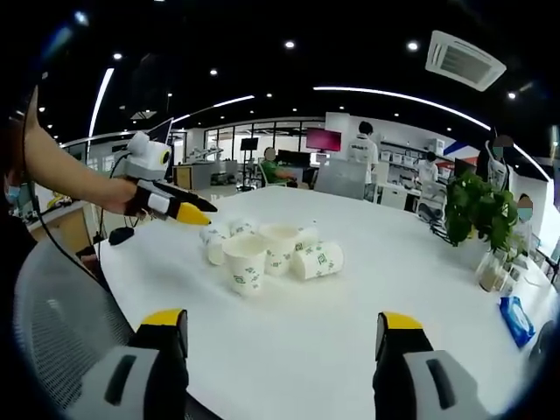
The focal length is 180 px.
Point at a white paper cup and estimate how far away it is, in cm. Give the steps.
Position in the image: (278, 236)
Edges: (279, 224), (279, 275)
Size in pixels = 275 − 224 = 51 px
True size ≈ 10.0 cm
Distance = focal length × true size / size in pixels = 180 × 10.0 / 51 = 35.3 cm
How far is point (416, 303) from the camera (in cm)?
25.9
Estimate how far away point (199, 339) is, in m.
0.192
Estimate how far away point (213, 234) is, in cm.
36.8
